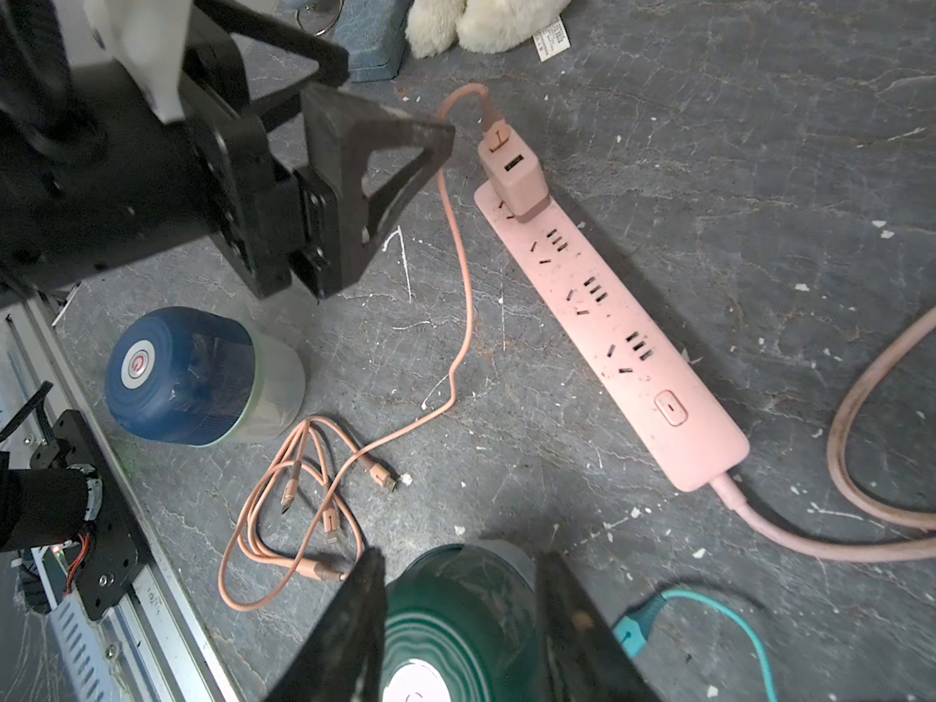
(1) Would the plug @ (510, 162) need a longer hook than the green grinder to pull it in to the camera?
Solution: yes
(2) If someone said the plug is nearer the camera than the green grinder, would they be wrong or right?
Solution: wrong
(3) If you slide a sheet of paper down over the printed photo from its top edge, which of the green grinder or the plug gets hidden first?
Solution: the plug
